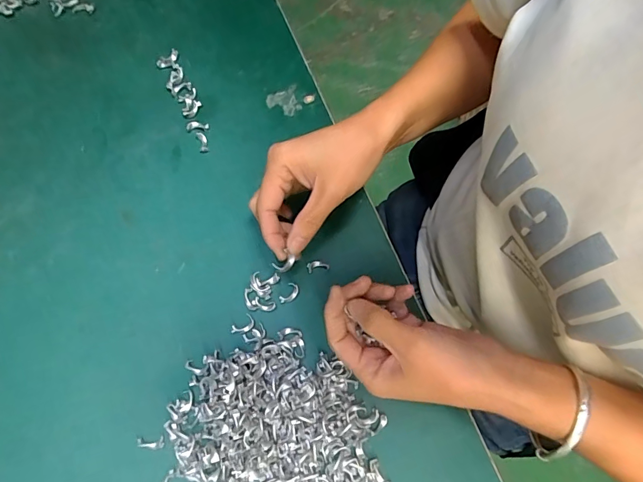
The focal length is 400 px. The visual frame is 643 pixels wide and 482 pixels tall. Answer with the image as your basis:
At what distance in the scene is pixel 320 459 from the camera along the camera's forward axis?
289mm

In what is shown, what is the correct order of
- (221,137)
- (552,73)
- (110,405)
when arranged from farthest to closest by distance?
(221,137)
(110,405)
(552,73)

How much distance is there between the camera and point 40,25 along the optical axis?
0.438 meters

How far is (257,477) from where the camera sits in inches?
11.01

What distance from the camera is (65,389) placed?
0.308m

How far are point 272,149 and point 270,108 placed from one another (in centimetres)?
13.0

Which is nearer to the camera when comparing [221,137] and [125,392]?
[125,392]

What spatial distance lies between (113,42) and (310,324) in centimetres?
35.4

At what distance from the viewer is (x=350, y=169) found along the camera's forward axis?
11.31 inches

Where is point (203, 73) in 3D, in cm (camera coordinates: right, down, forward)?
(-11.9, -16.6, 41.3)

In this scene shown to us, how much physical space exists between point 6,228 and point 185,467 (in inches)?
10.25

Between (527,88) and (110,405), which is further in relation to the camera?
(110,405)

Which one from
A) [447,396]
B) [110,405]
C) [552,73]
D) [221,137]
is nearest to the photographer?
[552,73]

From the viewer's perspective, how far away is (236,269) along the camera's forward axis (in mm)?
347

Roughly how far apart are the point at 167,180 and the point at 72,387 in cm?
19.1

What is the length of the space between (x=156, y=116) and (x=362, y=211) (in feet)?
0.713

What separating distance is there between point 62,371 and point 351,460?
238 millimetres

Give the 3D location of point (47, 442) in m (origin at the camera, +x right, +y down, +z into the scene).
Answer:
(-0.210, 0.155, 0.295)

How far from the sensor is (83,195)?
36.8 cm

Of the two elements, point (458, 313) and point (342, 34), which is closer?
point (458, 313)

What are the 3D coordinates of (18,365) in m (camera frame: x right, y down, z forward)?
(-0.244, 0.101, 0.314)

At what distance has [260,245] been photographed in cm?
35.1

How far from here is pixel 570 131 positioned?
0.663 feet
